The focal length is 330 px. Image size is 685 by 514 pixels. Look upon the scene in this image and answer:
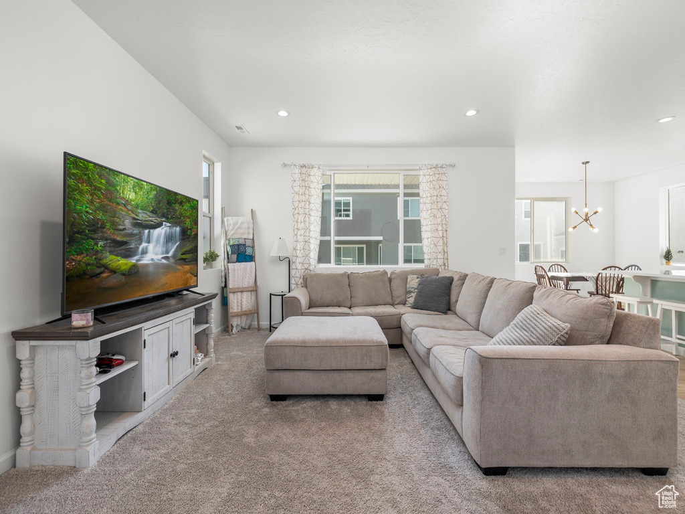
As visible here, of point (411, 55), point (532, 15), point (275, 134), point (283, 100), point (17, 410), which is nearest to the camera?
point (17, 410)

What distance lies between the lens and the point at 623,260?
7309 millimetres

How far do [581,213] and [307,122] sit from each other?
22.3 ft

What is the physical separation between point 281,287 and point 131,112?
2.98m

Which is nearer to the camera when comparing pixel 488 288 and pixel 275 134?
pixel 488 288

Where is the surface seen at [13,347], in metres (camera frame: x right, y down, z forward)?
(-1.72, 0.47, 1.74)

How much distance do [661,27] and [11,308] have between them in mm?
4435

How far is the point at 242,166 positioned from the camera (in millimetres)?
5059

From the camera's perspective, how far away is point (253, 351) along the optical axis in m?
3.78

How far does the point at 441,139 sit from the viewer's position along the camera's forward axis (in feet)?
15.8

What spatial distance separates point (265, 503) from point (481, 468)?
103cm

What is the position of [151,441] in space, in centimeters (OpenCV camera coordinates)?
(-111, 107, 195)

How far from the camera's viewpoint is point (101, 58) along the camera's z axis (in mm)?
2387

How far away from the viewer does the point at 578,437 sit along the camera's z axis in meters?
1.60

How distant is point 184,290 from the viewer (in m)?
3.01

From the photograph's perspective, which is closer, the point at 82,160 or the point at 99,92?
the point at 82,160

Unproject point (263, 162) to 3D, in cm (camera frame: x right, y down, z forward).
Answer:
(-120, -143, 507)

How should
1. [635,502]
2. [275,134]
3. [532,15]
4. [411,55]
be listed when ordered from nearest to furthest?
1. [635,502]
2. [532,15]
3. [411,55]
4. [275,134]

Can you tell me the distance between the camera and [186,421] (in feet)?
7.16

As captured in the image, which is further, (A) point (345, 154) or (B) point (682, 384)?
(A) point (345, 154)

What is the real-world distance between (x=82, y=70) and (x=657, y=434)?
3882 mm

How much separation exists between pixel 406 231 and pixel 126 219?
3.92 meters

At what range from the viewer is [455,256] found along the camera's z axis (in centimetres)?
516
